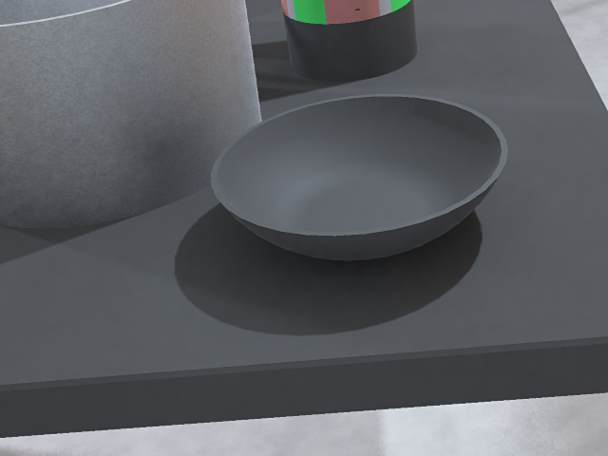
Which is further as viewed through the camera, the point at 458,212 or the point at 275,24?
the point at 275,24

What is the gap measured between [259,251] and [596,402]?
3.114 ft

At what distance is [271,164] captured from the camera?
53.5 centimetres

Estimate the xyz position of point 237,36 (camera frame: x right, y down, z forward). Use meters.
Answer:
(-0.037, -0.106, 0.564)

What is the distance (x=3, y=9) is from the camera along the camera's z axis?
2.155 feet

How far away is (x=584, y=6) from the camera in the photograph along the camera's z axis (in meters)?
2.544

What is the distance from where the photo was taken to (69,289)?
1.619 feet

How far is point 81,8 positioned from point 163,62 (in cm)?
19.0

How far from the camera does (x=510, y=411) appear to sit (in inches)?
52.63

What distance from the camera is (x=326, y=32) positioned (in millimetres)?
650

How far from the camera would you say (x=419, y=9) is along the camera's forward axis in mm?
762

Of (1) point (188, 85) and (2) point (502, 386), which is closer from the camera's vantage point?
(2) point (502, 386)

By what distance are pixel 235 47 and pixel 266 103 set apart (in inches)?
3.68

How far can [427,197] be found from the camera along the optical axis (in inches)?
20.31

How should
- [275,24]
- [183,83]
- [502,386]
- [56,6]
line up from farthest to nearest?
[275,24] > [56,6] > [183,83] > [502,386]

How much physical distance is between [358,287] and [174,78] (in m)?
0.153

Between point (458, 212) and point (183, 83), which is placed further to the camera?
point (183, 83)

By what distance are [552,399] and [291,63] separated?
0.809 meters

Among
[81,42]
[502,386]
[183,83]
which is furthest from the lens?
[183,83]

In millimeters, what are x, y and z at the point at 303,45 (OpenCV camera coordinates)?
(0, -120, 666)

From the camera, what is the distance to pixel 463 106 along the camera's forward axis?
0.525 m

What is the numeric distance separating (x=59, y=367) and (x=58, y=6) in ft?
1.043

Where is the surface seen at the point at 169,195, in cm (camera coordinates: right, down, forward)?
(-7.3, -1.8, 55.2)
